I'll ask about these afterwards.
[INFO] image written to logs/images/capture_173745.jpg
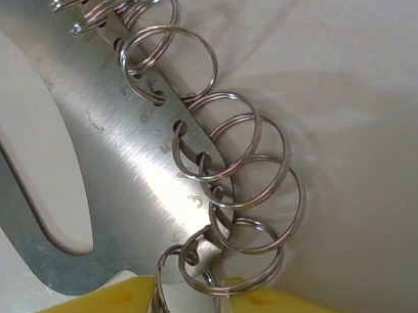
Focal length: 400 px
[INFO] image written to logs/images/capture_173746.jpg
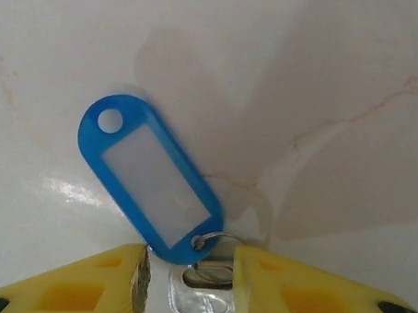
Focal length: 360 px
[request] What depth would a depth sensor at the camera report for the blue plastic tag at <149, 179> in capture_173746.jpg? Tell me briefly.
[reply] Maybe 0.102 m.
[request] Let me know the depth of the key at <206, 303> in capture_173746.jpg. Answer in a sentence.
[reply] I'd estimate 0.104 m.
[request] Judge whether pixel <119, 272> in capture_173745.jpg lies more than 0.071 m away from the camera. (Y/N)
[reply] Y
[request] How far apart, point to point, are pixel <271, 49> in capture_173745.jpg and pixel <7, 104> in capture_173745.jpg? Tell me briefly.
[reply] approx 0.095 m
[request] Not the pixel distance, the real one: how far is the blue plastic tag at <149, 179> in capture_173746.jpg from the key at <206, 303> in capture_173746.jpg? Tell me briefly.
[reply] Looks like 0.038 m.
